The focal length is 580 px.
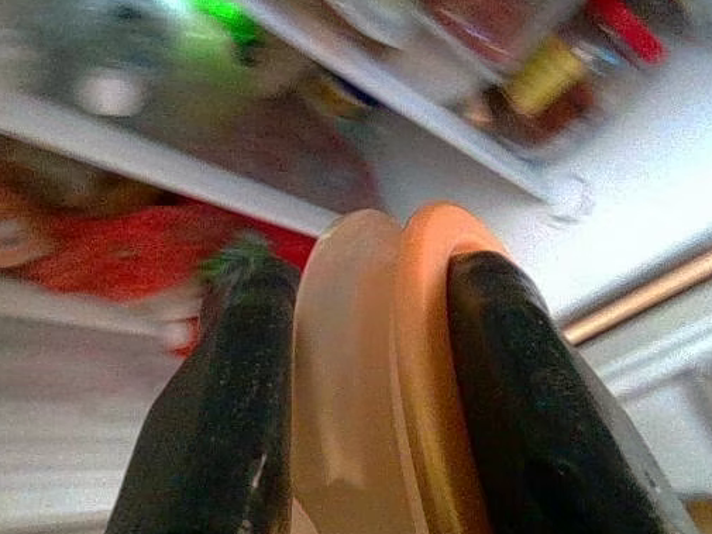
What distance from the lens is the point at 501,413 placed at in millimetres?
64

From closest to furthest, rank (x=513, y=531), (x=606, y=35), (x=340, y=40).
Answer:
1. (x=513, y=531)
2. (x=340, y=40)
3. (x=606, y=35)

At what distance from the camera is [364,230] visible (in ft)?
0.352

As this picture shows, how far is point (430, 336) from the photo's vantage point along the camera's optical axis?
0.077 metres

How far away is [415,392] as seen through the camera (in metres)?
0.069

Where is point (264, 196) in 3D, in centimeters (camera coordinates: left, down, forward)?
(8.2, -6.3, 50.7)

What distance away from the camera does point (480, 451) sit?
6.7 cm

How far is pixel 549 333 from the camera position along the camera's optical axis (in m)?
0.071

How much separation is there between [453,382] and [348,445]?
15 millimetres

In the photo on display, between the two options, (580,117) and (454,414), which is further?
(580,117)

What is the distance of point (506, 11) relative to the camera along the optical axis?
0.404 metres

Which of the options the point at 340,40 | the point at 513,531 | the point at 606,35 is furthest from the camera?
the point at 606,35

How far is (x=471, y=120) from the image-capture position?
1.653 ft

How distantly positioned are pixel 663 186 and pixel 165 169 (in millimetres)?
445

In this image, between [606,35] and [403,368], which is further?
[606,35]

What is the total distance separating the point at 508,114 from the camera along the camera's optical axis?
539mm

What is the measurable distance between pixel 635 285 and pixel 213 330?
553 mm

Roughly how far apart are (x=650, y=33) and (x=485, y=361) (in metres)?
0.522

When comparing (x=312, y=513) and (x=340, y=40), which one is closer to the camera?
(x=312, y=513)

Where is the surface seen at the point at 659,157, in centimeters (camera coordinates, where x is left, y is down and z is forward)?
(-28.3, -10.3, 54.9)

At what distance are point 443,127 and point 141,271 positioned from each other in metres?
0.310

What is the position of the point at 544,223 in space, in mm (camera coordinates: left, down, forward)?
(-196, -46, 609)

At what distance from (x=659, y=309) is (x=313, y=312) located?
1.652 ft
